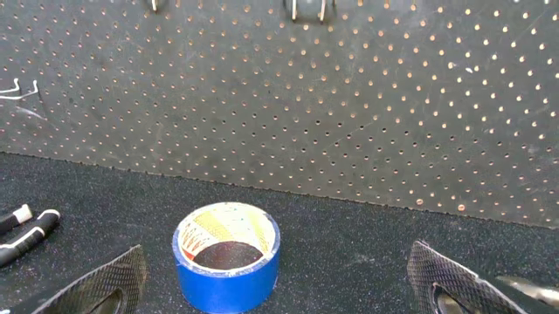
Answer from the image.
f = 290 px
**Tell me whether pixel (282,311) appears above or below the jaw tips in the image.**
below

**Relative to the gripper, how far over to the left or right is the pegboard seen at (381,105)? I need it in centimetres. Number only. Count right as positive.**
11.2

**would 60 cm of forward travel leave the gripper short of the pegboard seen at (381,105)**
no

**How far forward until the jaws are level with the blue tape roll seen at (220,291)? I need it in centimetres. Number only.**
6.9

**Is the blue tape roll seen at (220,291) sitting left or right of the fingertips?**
left

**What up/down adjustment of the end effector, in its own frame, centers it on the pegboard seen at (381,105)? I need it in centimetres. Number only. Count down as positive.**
2.6

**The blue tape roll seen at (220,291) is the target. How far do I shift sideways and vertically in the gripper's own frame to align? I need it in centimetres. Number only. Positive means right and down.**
(-4.5, 11.7)

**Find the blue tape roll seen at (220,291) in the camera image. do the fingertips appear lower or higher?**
higher

